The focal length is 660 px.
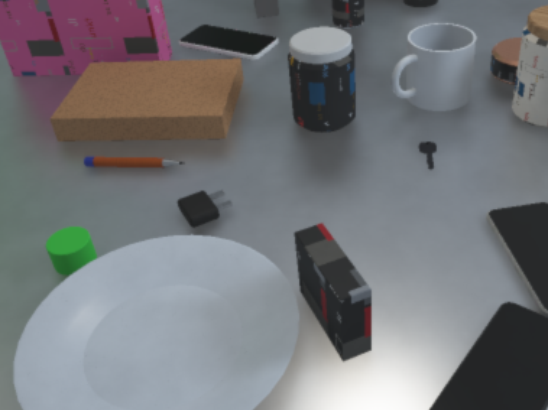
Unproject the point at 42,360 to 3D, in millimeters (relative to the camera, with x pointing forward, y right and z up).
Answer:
(564, -194, -130)

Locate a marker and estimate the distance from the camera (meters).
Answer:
(130, 162), 0.797 meters

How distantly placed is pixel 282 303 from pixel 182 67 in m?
0.467

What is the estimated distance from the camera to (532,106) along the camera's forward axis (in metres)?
0.774

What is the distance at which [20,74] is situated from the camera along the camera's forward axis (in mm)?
1028

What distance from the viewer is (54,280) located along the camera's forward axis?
0.662m

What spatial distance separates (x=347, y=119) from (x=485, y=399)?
418 mm

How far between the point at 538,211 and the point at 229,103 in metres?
0.408

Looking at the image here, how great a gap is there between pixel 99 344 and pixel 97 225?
173 mm

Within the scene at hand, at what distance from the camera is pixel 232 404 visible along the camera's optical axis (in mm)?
508

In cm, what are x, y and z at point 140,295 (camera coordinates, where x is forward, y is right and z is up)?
(62.8, -12.5, -8.5)

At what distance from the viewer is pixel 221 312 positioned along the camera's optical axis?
600mm

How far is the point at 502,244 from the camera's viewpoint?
630mm

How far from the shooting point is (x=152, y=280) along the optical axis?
638 millimetres

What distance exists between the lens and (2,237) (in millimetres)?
723
